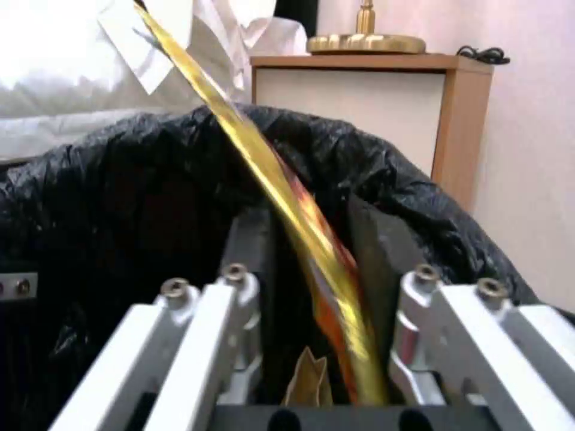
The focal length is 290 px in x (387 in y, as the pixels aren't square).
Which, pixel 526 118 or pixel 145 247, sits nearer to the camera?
pixel 145 247

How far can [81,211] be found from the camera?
0.527ft

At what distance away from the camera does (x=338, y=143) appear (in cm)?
14.4

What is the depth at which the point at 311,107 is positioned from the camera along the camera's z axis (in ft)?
1.69

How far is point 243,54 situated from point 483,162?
23.28 inches

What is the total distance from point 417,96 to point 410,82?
1.7 centimetres

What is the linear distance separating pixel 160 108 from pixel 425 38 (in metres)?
0.65

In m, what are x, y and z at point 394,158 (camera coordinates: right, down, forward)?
(0.051, -0.021, 0.139)

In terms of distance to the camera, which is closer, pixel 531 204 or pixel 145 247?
pixel 145 247

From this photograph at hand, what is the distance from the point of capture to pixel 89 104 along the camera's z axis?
423 millimetres

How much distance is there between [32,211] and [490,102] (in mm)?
822

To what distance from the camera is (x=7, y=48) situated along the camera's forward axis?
1.159 ft

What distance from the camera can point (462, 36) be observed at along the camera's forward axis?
0.69 m

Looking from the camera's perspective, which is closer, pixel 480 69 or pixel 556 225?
pixel 480 69

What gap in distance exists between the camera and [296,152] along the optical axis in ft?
0.50

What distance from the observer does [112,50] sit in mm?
430

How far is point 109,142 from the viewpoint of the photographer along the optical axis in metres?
0.15

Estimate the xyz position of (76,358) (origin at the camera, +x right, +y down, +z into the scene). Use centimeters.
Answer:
(-12.6, 6.3, 17.2)

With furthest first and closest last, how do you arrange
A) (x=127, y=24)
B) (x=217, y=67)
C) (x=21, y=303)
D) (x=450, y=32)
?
(x=450, y=32), (x=217, y=67), (x=127, y=24), (x=21, y=303)

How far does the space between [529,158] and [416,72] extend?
0.44m

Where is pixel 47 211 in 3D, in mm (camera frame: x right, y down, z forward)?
(-130, -2, 155)

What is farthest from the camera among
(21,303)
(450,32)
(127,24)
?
(450,32)
